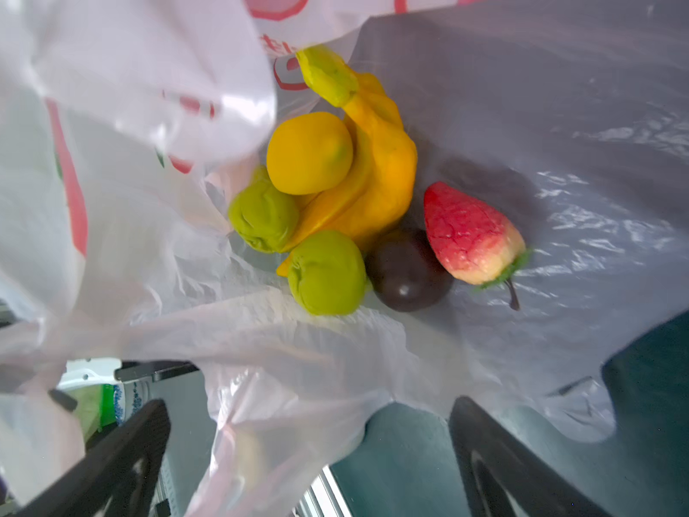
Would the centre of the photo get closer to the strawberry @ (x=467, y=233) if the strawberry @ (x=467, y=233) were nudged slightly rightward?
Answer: No
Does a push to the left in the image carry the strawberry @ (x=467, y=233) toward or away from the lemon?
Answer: Toward
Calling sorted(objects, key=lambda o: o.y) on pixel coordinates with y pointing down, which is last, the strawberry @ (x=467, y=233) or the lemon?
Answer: The strawberry
